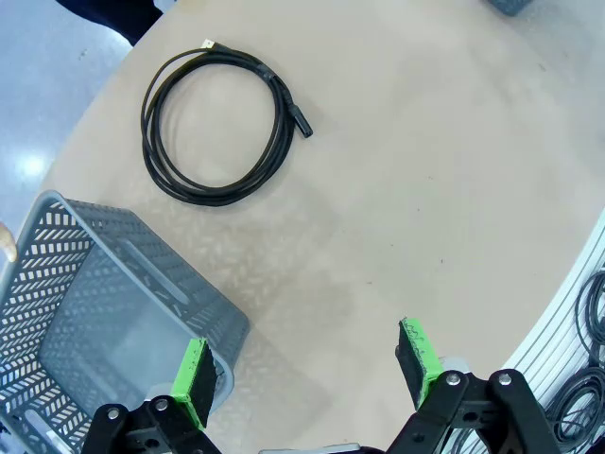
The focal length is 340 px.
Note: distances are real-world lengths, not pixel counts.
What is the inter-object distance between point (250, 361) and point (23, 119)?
1.498 m

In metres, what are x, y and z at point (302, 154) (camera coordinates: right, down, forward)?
(0.006, -0.081, 0.342)

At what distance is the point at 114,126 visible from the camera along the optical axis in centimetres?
34.0

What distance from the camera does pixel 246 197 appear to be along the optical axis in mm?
346

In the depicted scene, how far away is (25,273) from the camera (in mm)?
266

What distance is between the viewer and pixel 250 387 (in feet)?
1.150

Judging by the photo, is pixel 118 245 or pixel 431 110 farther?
pixel 431 110

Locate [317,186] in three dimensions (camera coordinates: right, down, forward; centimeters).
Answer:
(2.1, -4.8, 34.4)

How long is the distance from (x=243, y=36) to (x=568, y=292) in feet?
2.345

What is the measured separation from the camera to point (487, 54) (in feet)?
1.135

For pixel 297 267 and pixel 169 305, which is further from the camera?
pixel 297 267

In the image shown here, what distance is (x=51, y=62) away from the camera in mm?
1084

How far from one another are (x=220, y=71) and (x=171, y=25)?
0.091 meters

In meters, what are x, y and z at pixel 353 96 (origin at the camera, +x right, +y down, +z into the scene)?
(0.060, -0.147, 0.342)

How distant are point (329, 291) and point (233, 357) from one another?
0.127 meters

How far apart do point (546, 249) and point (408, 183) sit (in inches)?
8.43

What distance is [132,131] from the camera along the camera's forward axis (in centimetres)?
34.3

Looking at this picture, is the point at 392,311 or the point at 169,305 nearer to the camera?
the point at 169,305

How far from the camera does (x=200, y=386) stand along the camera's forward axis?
0.361 feet

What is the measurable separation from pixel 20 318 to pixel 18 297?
0.146 feet

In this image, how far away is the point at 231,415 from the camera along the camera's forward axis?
1.160 feet
